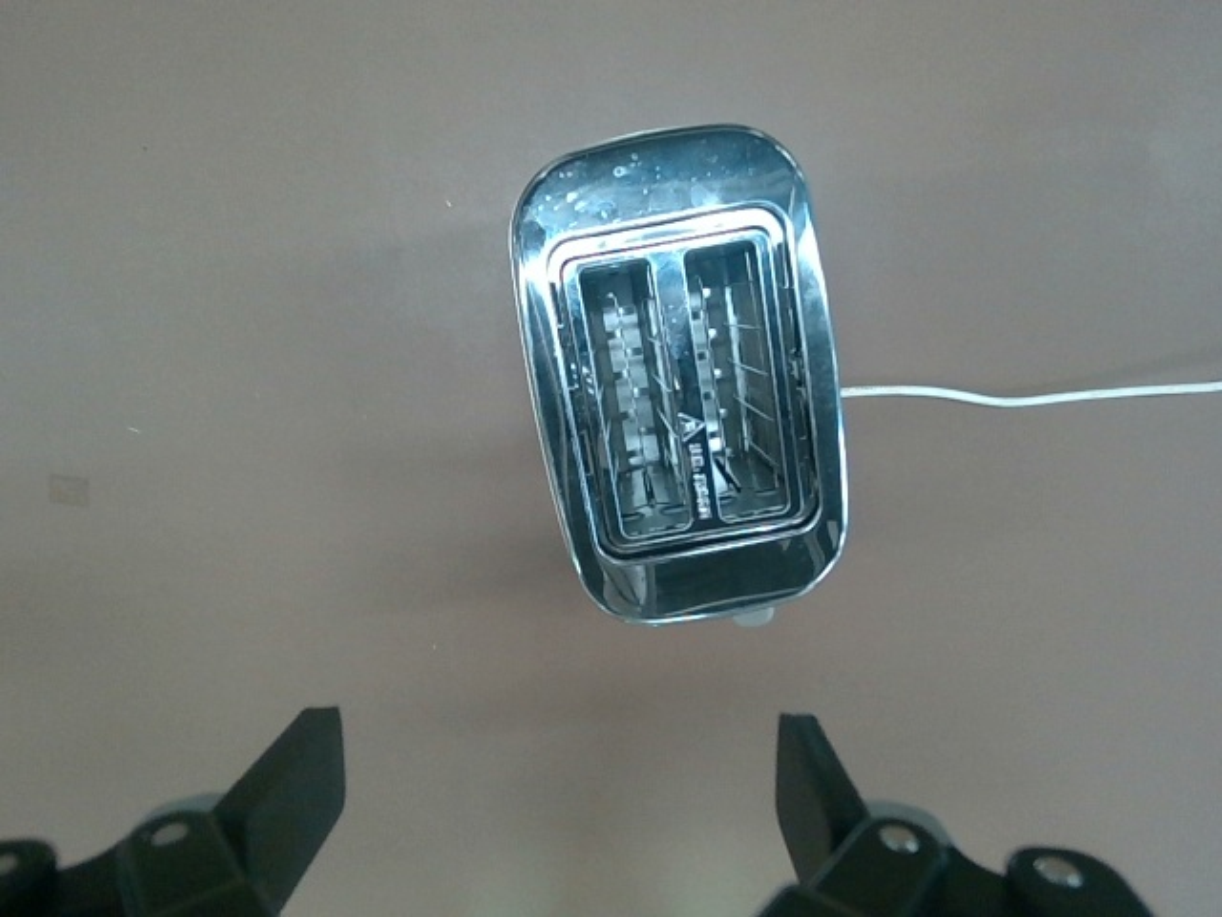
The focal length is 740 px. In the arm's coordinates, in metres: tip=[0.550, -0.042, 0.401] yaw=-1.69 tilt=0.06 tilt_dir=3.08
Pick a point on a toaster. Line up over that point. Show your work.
Toaster: at (678, 381)
Where the gripper would land: (589, 501)
Error right in the image: about 0.046 m
Error up in the image: about 0.063 m
Image right, in the arm's axes = (cos(yaw), sin(yaw)) = (cos(-1.69), sin(-1.69)) = (-0.119, -0.993)
Image up, in the arm's axes = (-sin(yaw), cos(yaw)) = (0.993, -0.119)
Move = error right * image right + error up * image up = 0.046 * (-0.119, -0.993) + 0.063 * (0.993, -0.119) = (0.057, -0.053) m
Target = tip + move = (0.550, -0.042) + (0.057, -0.053) = (0.607, -0.095) m
Length of the move = sqrt(0.057^2 + (-0.053)^2) = 0.078 m
Lined up already (within 0.02 m)? 0.078 >= 0.02, so no
